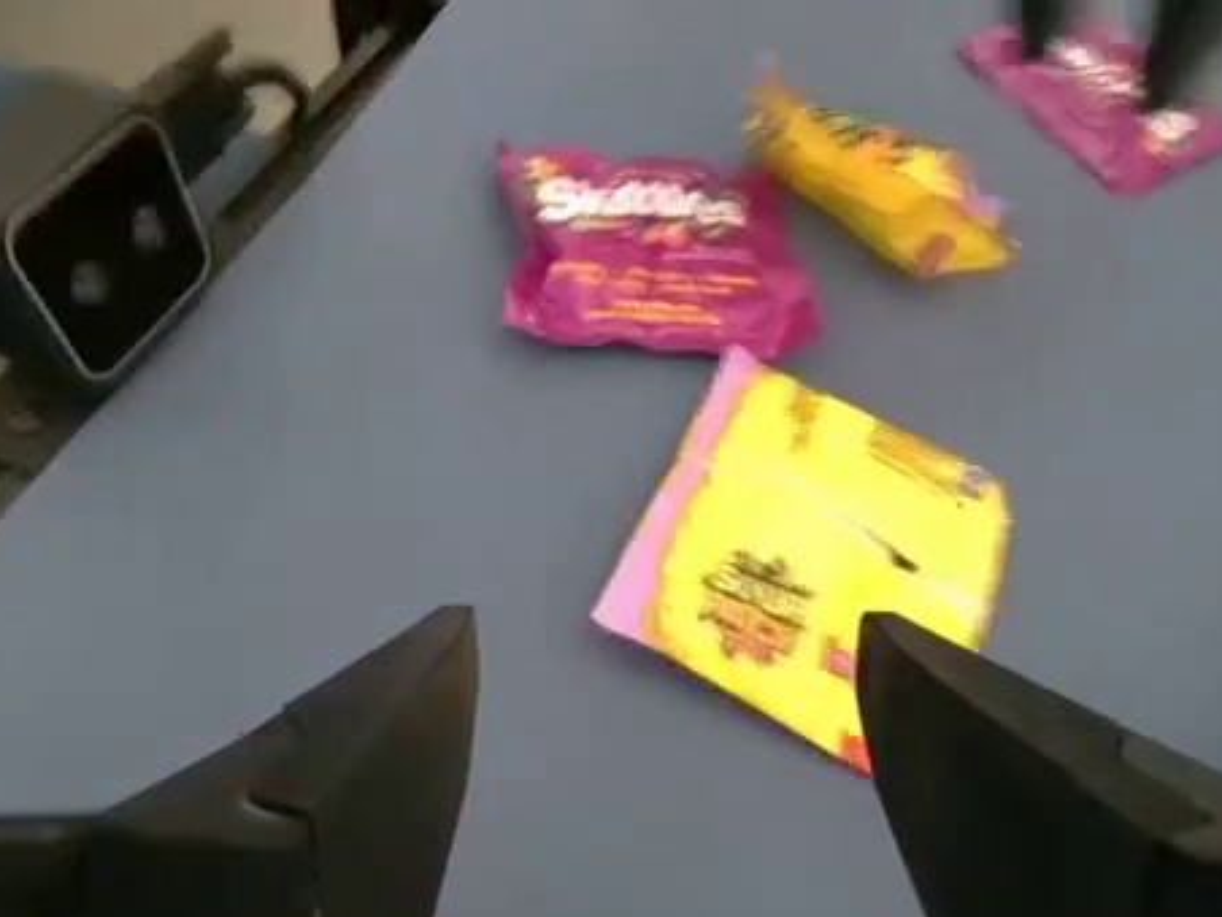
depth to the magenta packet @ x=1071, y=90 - 0.30 meters.
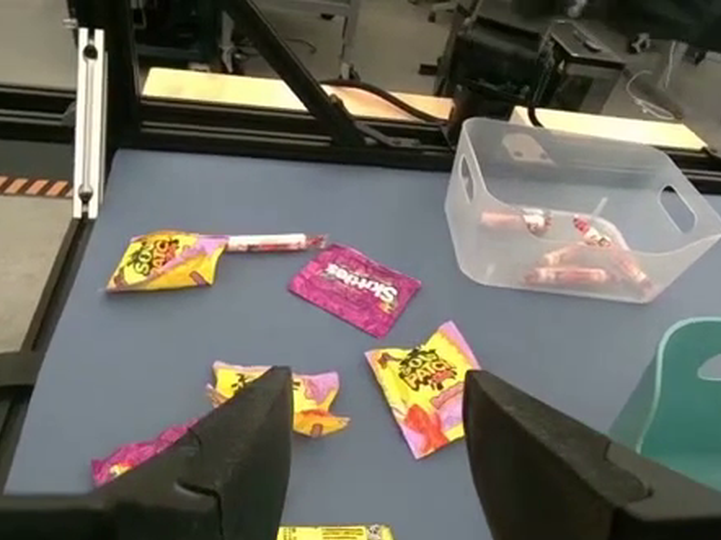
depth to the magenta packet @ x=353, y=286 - 0.40 meters.
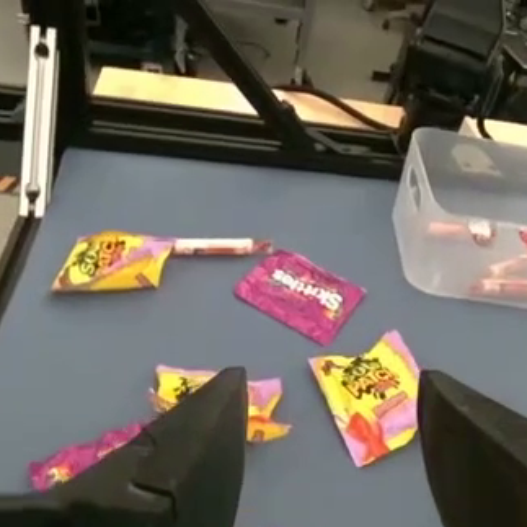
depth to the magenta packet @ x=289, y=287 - 0.40 meters.
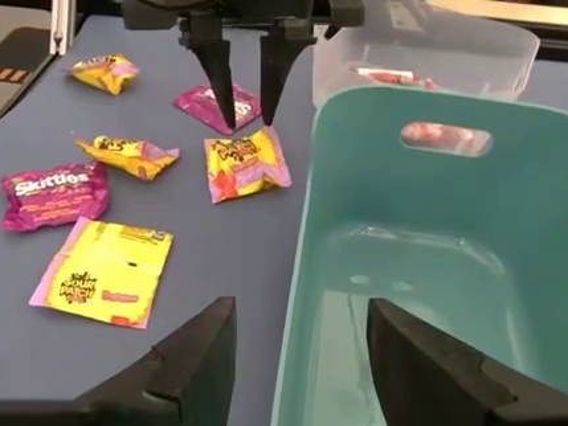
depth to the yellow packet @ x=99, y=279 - 0.30 meters.
